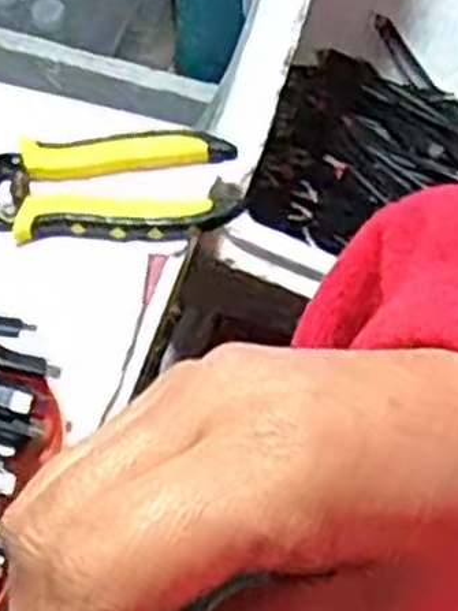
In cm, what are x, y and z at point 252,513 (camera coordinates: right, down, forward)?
(0.4, 3.6, 18.4)

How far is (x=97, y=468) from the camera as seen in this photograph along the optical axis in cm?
20.0

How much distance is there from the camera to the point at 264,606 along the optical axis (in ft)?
0.67

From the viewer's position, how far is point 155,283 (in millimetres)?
462

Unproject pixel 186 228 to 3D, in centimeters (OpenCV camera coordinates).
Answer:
(-1.9, -3.5, 47.1)

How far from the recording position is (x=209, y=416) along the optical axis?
0.20 meters

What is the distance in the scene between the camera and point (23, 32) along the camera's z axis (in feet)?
3.07

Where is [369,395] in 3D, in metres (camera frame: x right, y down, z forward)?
(0.026, 0.017, 0.204)

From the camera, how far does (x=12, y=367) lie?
0.40 m

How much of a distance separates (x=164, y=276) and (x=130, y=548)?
0.953 feet

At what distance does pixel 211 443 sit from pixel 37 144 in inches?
12.81

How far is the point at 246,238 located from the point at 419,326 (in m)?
0.27

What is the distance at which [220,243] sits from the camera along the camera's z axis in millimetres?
522

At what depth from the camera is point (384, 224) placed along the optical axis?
28.8 cm

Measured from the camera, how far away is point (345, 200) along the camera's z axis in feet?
1.99
